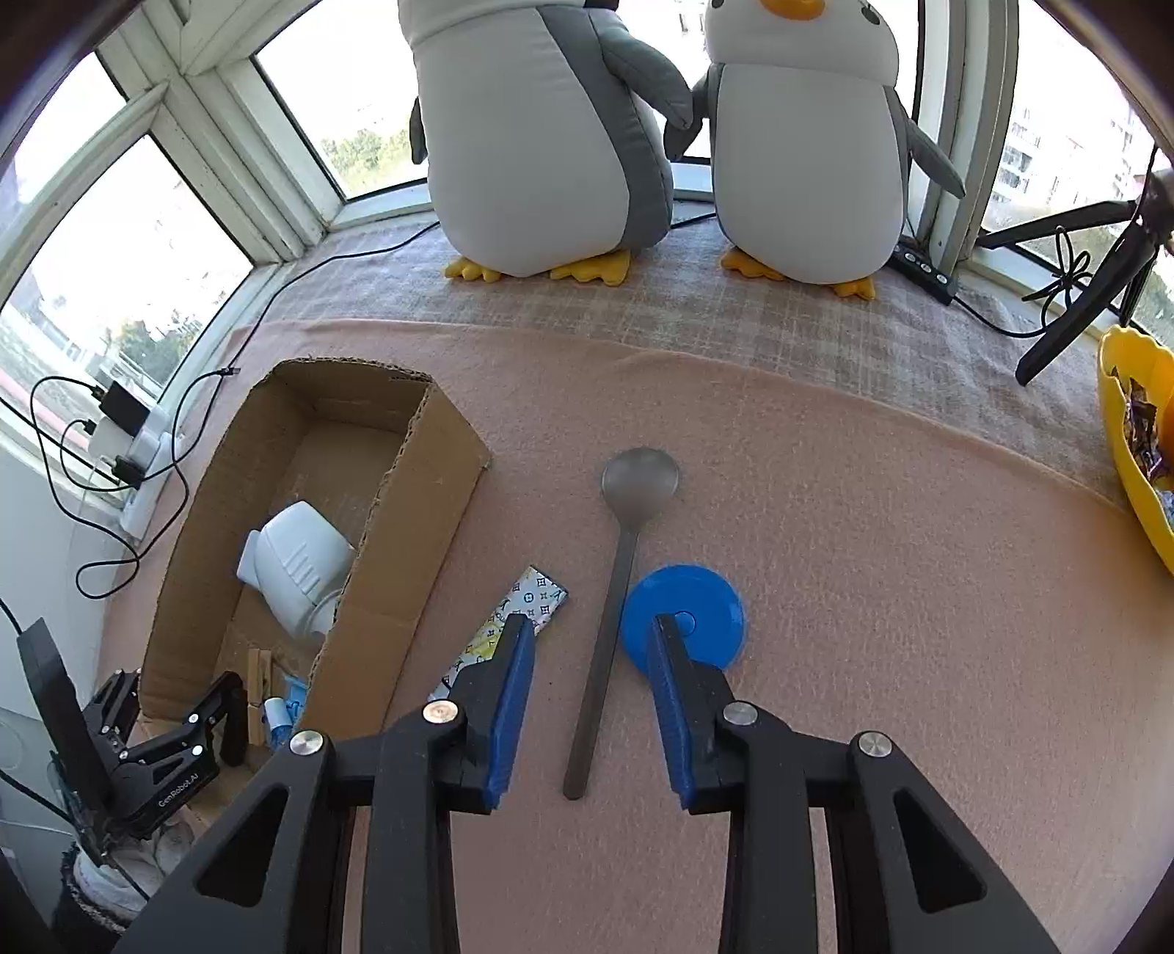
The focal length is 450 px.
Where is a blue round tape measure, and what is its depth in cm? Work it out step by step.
Position in the image: (706, 607)
Edges: (620, 624), (743, 612)
Apparent size = √((743 − 620)² + (624 − 612)²) = 124 px
Physical size ≈ 4.9 cm
Distance = focal length × physical size / apparent size = 450 × 4.9 / 124 = 17.8 cm
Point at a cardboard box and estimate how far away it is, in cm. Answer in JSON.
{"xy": [368, 442], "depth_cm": 25.8}
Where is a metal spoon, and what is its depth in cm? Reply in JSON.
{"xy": [642, 478], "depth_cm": 21.3}
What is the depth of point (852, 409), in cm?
20.2
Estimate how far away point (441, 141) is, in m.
0.210
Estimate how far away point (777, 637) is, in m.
0.172
